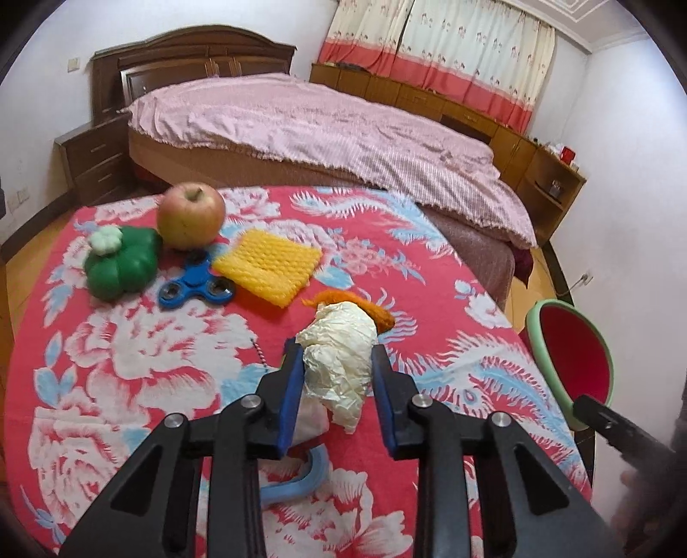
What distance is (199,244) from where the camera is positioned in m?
0.223

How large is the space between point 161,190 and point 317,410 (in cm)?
139.1

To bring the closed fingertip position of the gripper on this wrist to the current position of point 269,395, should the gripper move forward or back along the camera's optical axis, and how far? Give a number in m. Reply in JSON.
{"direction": "back", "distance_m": 0.051}

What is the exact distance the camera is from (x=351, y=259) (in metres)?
0.283

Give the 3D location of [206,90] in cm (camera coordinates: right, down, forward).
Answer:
(-79.1, -114.7, 110.2)

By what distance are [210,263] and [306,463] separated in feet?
0.624

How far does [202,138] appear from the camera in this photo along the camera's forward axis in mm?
779

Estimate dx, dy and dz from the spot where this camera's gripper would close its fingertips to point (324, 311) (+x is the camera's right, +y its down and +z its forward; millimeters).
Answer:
(-8, -21, 5)

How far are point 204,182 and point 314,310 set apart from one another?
0.936 meters

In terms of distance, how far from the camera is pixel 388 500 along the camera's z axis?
12.8 centimetres

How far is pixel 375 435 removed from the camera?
0.160m

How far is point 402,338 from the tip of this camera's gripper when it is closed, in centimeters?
10.9

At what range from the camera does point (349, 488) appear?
131 millimetres

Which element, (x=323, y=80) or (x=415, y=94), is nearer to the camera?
(x=415, y=94)

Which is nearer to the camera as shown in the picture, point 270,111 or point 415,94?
point 270,111

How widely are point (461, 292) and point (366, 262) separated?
0.386ft

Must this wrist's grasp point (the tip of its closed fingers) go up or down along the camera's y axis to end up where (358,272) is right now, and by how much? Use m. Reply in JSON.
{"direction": "up", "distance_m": 0.047}

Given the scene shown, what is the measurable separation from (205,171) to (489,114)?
2.998m

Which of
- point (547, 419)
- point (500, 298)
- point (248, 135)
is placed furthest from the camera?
point (248, 135)

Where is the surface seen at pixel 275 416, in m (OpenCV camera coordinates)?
(-0.019, 0.039, 0.070)

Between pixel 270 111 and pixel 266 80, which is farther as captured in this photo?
pixel 266 80

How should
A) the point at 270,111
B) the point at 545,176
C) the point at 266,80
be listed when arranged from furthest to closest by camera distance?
the point at 545,176
the point at 266,80
the point at 270,111

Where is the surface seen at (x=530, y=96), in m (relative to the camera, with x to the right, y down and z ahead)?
(2.103, -2.072, 1.768)

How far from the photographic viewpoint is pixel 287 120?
2.722 feet

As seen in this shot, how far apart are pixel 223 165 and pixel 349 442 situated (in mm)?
926

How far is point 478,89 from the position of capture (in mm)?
2078

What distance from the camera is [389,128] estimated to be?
1106mm
